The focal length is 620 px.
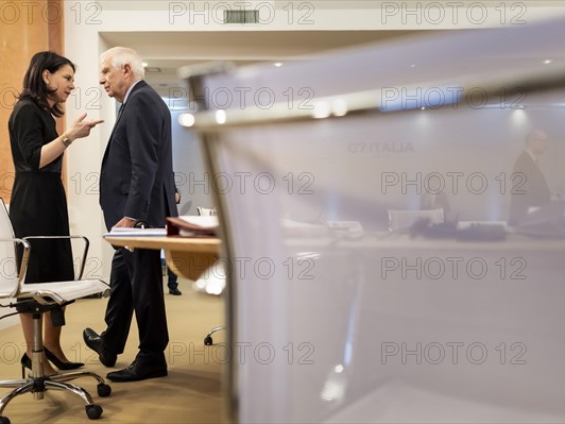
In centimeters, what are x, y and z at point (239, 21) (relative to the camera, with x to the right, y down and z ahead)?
(-45, -198, 644)

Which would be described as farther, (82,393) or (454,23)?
(454,23)

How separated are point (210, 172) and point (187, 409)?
1919mm

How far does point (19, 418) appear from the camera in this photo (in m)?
2.36

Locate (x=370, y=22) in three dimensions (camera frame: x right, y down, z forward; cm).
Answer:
(90, -195, 641)

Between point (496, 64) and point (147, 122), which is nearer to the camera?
point (496, 64)

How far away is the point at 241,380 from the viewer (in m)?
0.80

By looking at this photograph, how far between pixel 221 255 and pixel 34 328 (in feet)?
6.25

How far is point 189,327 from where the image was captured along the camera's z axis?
4.49 metres

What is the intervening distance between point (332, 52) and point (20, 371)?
3103mm

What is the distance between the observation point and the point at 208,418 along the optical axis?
2390 millimetres

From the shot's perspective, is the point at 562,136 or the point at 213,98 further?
the point at 213,98

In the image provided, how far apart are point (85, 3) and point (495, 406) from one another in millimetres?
6518

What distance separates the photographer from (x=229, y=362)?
0.82 m

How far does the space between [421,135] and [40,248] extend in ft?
8.54

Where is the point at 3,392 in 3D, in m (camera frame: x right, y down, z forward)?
(-1.26, 0.82, 2.78)

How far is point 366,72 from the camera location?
1.95 ft

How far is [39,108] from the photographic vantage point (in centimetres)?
283

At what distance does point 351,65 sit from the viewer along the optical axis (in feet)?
1.98

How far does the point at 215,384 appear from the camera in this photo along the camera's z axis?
293 cm

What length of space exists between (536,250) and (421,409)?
0.22m

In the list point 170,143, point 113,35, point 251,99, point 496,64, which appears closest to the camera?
point 496,64

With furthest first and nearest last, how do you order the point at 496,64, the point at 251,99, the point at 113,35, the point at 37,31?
1. the point at 113,35
2. the point at 37,31
3. the point at 251,99
4. the point at 496,64
